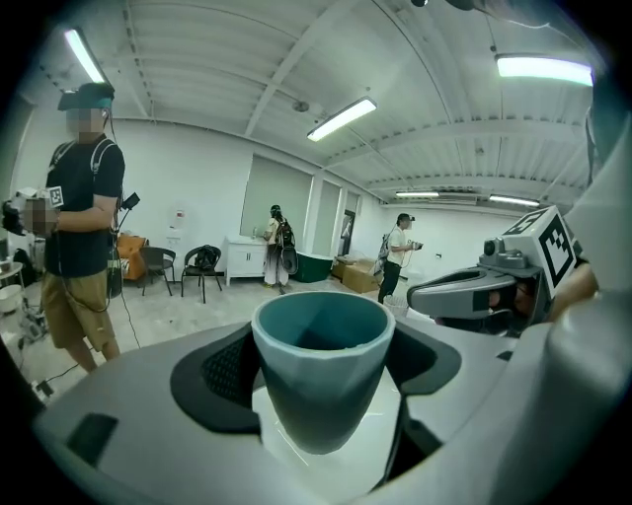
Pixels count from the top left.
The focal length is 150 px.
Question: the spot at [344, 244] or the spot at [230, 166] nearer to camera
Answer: spot at [230, 166]

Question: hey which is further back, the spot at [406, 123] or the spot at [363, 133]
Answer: spot at [363, 133]

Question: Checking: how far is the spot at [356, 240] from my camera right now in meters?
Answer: 4.51

